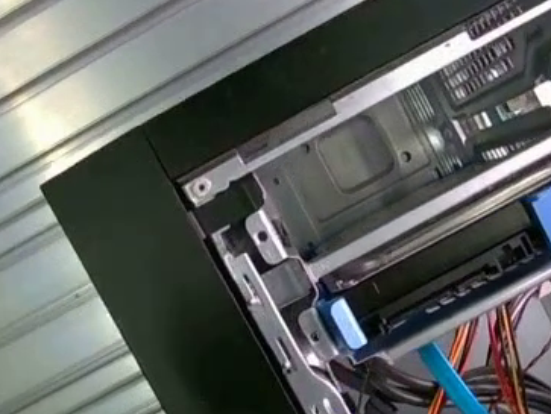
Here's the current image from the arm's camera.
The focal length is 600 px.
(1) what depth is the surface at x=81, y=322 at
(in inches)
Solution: That's 13.8 in.
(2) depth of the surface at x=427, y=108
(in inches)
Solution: Approximately 13.5 in.
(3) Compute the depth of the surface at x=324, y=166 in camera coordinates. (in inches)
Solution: Estimated at 13.5 in.
